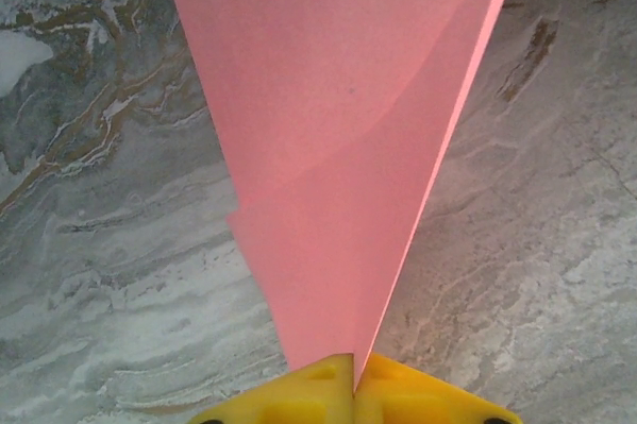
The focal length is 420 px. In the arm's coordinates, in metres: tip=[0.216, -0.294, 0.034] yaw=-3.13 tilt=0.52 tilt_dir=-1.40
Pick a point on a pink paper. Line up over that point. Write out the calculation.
Pink paper: pixel (336, 70)
Spot straight below the gripper: (357, 355)
Offset right in the image ≈ -0.004 m
Offset up in the image ≈ 0.075 m
Image right, in the arm's axes = (cos(yaw), sin(yaw)) = (cos(-3.13), sin(-3.13)) = (-1.000, -0.012)
Image up, in the arm's axes = (-sin(yaw), cos(yaw)) = (0.012, -1.000)
Move = offset right · image right + offset up · image up = -0.004 · (-1.000, -0.012) + 0.075 · (0.012, -1.000) = (0.005, -0.075) m
New position = tip + move = (0.216, -0.294) + (0.005, -0.075) = (0.221, -0.369) m
Length of the move = √(0.005² + (-0.075)²) = 0.075 m
Lined up already (within 0.02 m)? 0.075 ≥ 0.02, so no
